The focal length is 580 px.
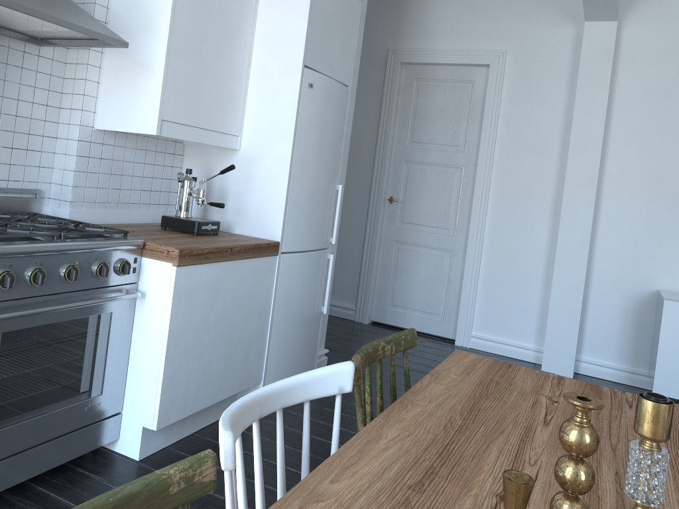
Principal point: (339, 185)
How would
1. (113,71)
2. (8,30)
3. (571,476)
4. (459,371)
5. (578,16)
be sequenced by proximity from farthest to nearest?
(578,16)
(113,71)
(8,30)
(459,371)
(571,476)

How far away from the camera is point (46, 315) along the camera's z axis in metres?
2.03

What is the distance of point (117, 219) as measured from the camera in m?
2.93

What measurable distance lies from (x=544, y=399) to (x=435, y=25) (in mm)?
4052

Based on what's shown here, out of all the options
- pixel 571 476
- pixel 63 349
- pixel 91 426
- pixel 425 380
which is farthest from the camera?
pixel 91 426

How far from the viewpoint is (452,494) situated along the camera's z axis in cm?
100

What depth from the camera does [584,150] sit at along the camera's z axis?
4.34m

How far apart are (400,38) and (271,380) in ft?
10.8

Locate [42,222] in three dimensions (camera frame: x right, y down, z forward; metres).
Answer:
(-1.20, 0.15, 2.36)

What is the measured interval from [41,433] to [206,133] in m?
1.47

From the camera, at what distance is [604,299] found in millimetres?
4420

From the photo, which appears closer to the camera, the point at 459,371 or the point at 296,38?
the point at 459,371

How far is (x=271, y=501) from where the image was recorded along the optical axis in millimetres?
2195

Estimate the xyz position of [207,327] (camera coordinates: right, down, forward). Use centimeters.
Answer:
(-58, 63, 257)

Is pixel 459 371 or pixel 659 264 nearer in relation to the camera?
pixel 459 371

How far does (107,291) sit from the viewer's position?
2266 millimetres

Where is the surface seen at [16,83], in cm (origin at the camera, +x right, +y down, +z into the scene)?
(-140, -44, 253)

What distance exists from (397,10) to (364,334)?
286 cm

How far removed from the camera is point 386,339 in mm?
1596

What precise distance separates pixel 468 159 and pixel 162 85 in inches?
120

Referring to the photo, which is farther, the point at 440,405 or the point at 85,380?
the point at 85,380

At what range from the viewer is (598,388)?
68.1 inches

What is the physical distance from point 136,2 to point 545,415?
236cm
